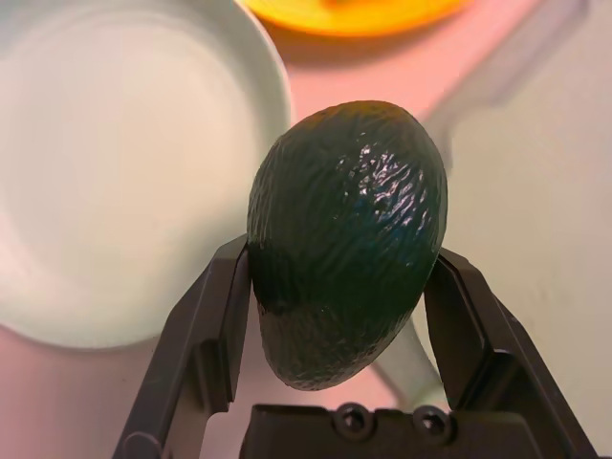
the avocado is the destination; in depth from the camera, the round yellow plastic plate seen at (340, 18) goes closer
Vertical direction in the photo, the avocado to the round yellow plastic plate seen at (340, 18): up.
